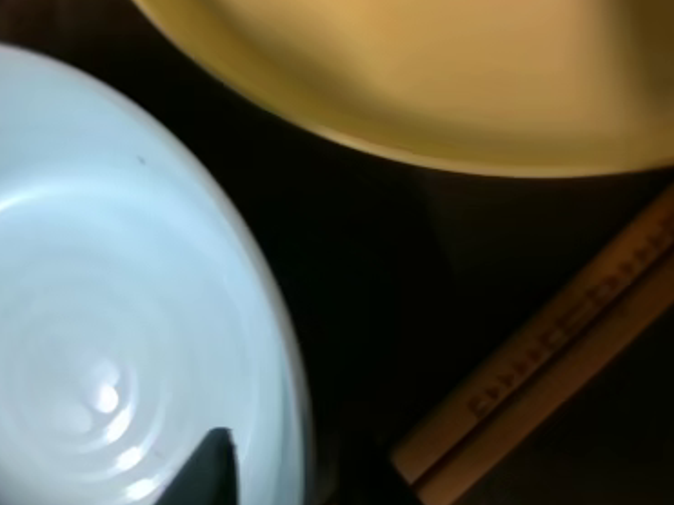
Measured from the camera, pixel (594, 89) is 12 centimetres away.
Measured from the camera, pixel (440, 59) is 12 centimetres away.
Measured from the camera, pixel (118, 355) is 12 centimetres away.
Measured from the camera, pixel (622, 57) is 12 centimetres away.
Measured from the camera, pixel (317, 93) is 12 centimetres away.
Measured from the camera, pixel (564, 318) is 12 centimetres away.
